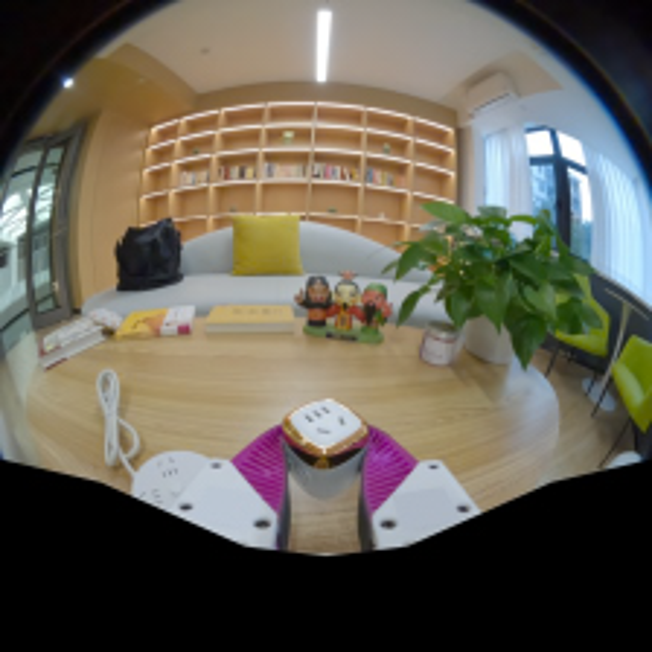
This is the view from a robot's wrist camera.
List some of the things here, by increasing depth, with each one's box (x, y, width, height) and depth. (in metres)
small labeled jar: [419, 320, 41, 44], 0.436 m
yellow book: [114, 306, 81, 35], 0.507 m
colorful figurine: [361, 282, 32, 59], 0.518 m
colorful figurine: [294, 277, 38, 52], 0.535 m
colorful figurine: [329, 271, 35, 61], 0.540 m
yellow book: [204, 306, 90, 26], 0.542 m
black bag: [114, 218, 69, 73], 0.925 m
yellow pillow: [233, 215, 70, 62], 1.327 m
gray sofa: [82, 221, 366, 105], 1.358 m

